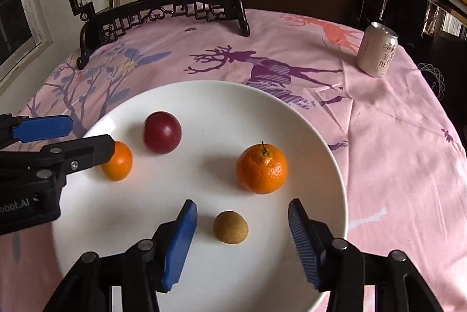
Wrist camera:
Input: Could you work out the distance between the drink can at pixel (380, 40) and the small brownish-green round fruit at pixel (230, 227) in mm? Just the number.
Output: 346
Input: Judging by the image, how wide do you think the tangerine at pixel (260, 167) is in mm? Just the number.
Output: 40
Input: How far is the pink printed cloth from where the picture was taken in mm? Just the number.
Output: 212
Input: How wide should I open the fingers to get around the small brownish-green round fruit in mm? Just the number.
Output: 25
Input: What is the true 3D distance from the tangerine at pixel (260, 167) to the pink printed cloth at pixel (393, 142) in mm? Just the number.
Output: 185
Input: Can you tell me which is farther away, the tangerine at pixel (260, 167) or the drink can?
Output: drink can
